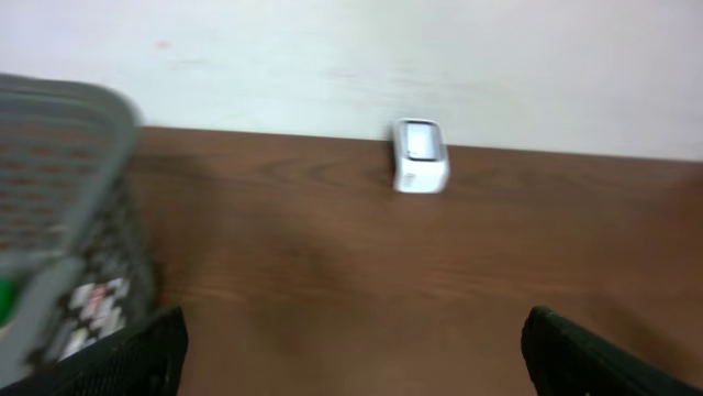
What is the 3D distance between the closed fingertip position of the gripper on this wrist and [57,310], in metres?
0.225

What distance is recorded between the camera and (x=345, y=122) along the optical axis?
69.6 centimetres

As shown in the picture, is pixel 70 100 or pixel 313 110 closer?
pixel 70 100

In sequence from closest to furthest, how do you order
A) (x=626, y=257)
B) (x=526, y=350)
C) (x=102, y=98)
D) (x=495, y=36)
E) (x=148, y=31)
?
(x=526, y=350)
(x=102, y=98)
(x=148, y=31)
(x=495, y=36)
(x=626, y=257)

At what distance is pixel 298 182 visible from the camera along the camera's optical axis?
25.20 inches

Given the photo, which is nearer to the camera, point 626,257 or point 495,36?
point 495,36

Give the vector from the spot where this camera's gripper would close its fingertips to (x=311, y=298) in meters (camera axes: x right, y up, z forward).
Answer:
(-0.060, -0.109, 0.414)

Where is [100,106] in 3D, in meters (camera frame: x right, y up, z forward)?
(-0.216, 0.079, 0.301)

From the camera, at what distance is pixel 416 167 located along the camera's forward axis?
622 mm

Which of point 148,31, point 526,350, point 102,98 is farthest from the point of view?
point 148,31

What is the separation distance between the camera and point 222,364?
0.437 m

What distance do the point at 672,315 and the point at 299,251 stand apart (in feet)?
2.042

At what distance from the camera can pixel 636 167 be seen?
0.824 m

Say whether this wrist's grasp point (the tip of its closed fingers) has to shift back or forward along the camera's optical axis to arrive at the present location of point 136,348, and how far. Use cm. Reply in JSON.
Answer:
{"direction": "back", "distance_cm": 2.1}

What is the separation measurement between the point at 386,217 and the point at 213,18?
411 mm

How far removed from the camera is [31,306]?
207mm

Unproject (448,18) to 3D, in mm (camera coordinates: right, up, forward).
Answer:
(148, 283, 558)

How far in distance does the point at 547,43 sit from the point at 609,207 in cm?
36.3

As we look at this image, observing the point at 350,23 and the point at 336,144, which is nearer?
the point at 350,23

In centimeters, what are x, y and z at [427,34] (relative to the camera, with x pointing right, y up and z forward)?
(11.9, 26.5, 57.5)

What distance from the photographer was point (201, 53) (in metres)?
0.566

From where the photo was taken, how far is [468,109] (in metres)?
0.697

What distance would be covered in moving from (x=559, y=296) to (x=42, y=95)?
2.314 ft

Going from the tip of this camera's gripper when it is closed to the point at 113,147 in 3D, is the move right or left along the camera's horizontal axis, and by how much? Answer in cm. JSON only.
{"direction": "left", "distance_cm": 18.5}

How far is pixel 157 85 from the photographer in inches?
23.75

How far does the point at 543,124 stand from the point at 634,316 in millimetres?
390

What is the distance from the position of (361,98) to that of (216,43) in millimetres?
257
